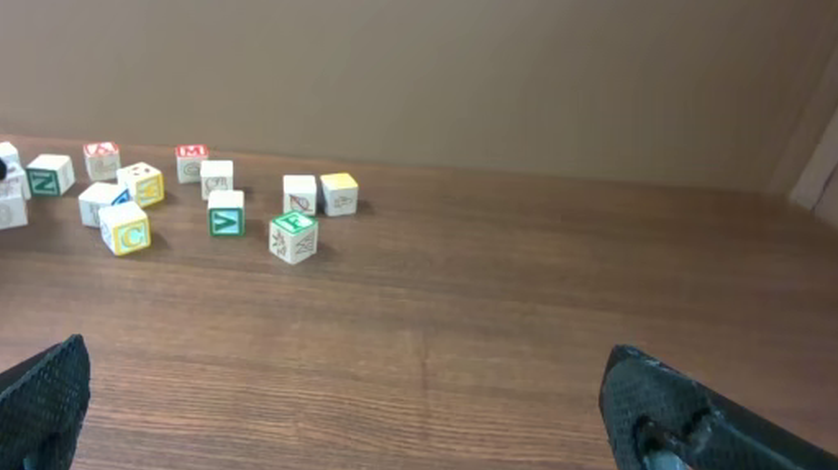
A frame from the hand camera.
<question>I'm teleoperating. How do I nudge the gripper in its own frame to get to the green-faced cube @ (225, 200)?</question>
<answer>left: 10.8cm, then down: 14.4cm, then forward: 34.6cm</answer>
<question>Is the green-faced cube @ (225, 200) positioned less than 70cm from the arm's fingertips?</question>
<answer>yes</answer>
